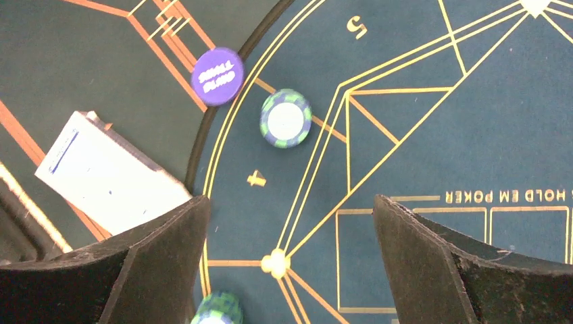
camera to point (x=63, y=145) distance pls
=> 25.1 cm
camera to point (x=245, y=258) distance pls
=> 26.1 cm
camera to point (x=190, y=310) distance pls
=> 27.0 cm
camera to point (x=396, y=90) distance pls
=> 23.7 cm
camera to point (x=250, y=180) distance pls
=> 25.5 cm
camera to point (x=387, y=229) distance pls
=> 12.7 cm
